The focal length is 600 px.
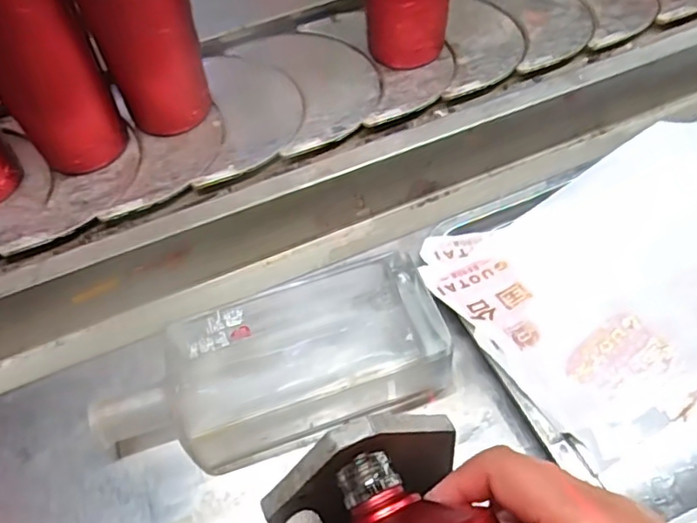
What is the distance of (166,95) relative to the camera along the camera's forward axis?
1.667 feet

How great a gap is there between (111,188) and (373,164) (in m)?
0.219

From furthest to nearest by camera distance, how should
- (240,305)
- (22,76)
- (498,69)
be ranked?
(498,69), (22,76), (240,305)

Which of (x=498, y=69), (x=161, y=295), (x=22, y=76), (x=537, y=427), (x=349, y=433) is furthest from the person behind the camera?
(x=498, y=69)

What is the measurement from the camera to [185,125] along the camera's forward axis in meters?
0.530

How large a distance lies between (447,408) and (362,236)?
0.603 ft

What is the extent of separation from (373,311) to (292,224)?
14.5 cm

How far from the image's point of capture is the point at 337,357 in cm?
36.3

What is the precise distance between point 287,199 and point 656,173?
297mm

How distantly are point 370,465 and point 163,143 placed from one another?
0.375 meters

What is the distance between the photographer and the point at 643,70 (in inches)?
21.10

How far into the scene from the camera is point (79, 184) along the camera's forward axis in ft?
1.661

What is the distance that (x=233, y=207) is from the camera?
1.515 ft

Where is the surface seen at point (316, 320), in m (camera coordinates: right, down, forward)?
(-0.020, 0.038, 0.382)

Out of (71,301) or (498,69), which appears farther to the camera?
(498,69)

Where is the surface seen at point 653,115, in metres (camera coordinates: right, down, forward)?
(0.295, -0.141, 0.578)

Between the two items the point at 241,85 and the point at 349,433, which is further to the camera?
the point at 241,85

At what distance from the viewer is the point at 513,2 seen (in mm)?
615

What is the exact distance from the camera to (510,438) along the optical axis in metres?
0.371

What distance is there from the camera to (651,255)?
1.460 ft

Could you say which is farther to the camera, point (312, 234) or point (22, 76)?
point (312, 234)

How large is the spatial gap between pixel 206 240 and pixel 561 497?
12.94 inches

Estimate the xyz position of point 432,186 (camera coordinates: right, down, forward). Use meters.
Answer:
(0.074, -0.066, 0.528)
